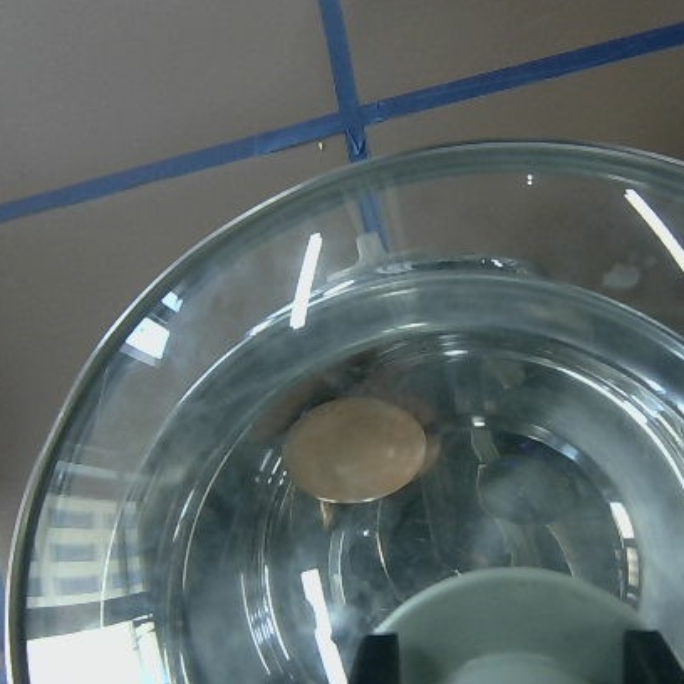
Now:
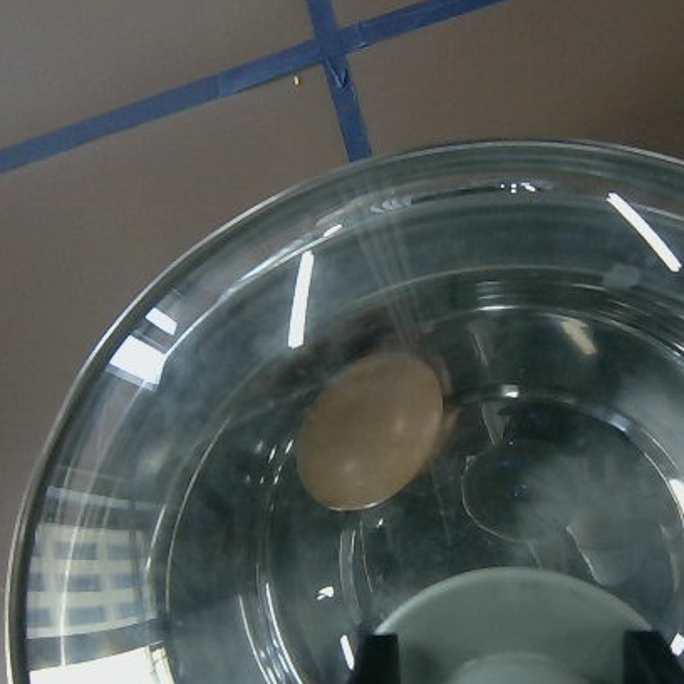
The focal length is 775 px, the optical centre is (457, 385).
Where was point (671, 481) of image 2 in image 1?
[613, 506]
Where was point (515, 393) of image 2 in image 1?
[482, 423]
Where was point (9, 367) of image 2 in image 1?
[56, 373]
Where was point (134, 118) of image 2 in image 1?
[181, 168]
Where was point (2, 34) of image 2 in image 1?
[74, 90]
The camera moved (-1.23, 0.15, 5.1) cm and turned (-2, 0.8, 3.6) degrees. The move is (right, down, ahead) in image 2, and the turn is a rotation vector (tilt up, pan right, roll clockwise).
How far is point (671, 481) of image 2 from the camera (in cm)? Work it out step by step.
Match in image 1: (613, 506)
Lens distortion: small
Without the rotation = (613, 506) rotated by (2, -0.8, -3.6) degrees = (607, 469)
Disparity in x = 607 - 671 = -64 px
Pixels from centre = 607 - 457 = 150 px
Depth = (focal length * move right - pixels from centre * move ahead) / disparity = (775 * (-1.23) - 150 * 5.1) / (-64) = (-953.25 - 765) / (-64) = -1718.25 / (-64) = 26.8 cm
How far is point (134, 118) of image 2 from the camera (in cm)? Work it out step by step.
Match in image 1: (181, 168)
Lens distortion: small
Without the rotation = (181, 168) rotated by (2, -0.8, -3.6) degrees = (152, 156)
Disparity in y = 156 - 118 = 38 px
Pixels from centre = 156 - 385 = -229 px
Depth = (focal length * move down - pixels from centre * move ahead) / disparity = (775 * 0.15 - (-229) * 5.1) / 38 = (116.25 - (-1167.9)) / 38 = 1284.15 / 38 = 33.8 cm
